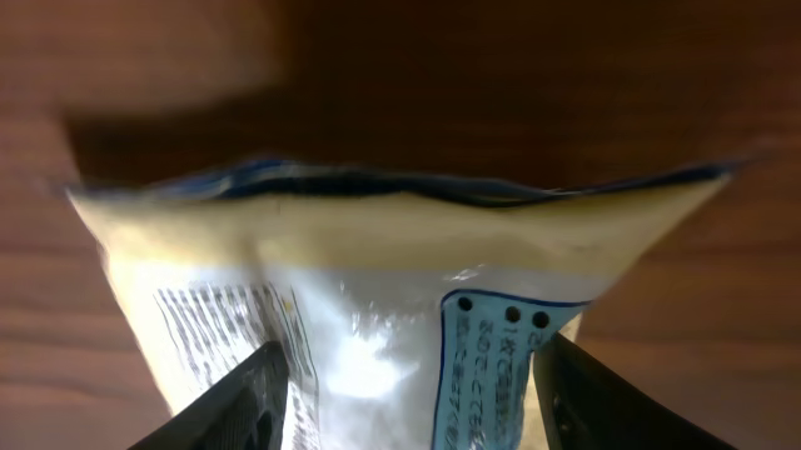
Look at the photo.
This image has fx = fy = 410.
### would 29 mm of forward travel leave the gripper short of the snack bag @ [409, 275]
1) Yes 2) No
2

